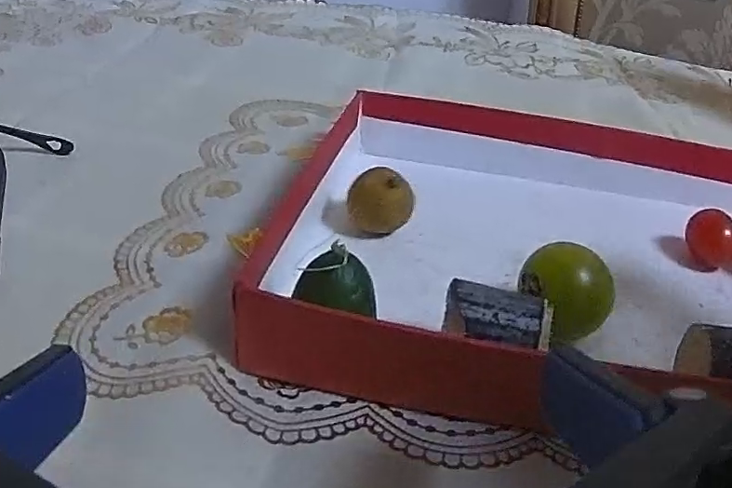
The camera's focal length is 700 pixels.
Query: Would moving the small red tomato at column 712, row 239 a bit to the left, as the camera sees it, bring it sideways closer to the brown fruit at column 379, row 200?
Result: Yes.
Query: Suppose the camera were aimed squarely at the brown fruit at column 379, row 200. Which way, left or right, should it pan to center the big green tomato at column 569, row 291?
Result: Right.
Query: From the camera's view, which side of the big green tomato at column 569, row 291 should you push, left or right, to slide it toward the small red tomato at column 712, row 239?
Result: Left.
